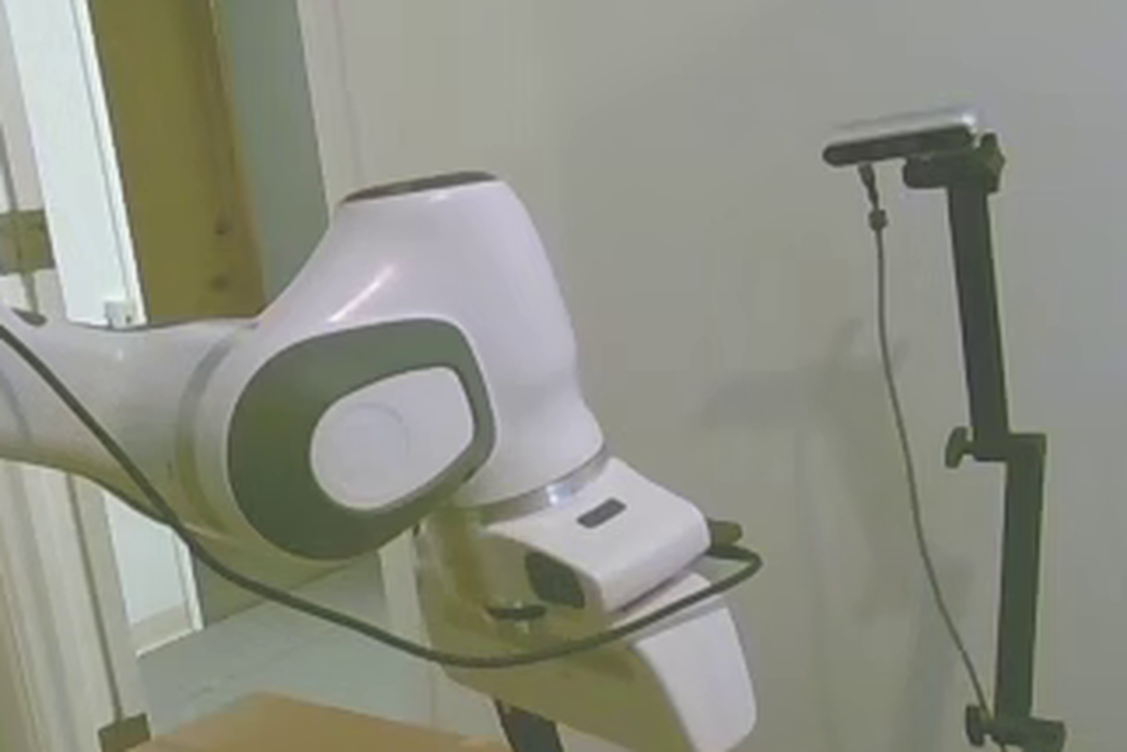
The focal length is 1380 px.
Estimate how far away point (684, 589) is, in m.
0.558
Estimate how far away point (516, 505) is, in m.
0.566
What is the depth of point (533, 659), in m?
0.631
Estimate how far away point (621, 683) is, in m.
0.579
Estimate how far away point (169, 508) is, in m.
0.572
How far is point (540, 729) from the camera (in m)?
0.687
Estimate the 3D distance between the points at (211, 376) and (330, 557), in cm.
8.3
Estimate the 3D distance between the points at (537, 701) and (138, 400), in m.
0.229
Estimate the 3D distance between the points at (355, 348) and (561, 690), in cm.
20.0
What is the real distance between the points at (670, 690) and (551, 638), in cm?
8.3
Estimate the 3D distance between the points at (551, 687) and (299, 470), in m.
0.191
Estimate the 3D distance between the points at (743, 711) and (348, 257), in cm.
24.2
